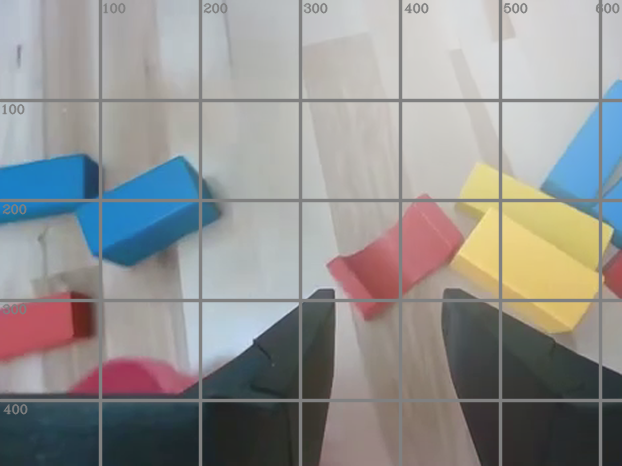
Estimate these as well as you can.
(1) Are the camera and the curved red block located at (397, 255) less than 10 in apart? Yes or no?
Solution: yes
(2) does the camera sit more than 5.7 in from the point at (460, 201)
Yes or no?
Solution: yes
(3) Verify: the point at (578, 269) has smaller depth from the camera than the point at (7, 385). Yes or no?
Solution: yes
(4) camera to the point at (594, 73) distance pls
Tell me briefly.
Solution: 9.5 in from the camera.
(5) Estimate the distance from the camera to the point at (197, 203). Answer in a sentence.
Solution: It's about 8.7 in away.
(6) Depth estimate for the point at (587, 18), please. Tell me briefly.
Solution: Somewhere near 9.9 in.
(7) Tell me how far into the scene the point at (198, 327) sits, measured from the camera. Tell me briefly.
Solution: 9.1 in, roughly.
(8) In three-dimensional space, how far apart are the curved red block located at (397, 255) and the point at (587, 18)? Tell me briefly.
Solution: About 7.7 in.
